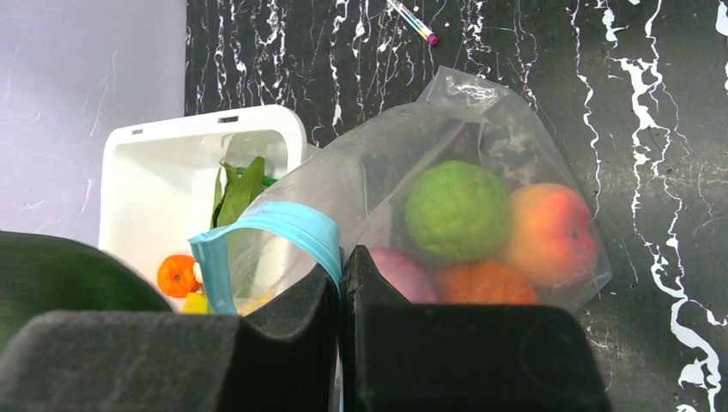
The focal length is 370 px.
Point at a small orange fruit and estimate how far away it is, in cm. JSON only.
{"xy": [178, 283], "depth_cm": 59.2}
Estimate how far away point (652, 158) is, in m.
0.290
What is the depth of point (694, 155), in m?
0.275
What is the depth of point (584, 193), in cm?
31.6
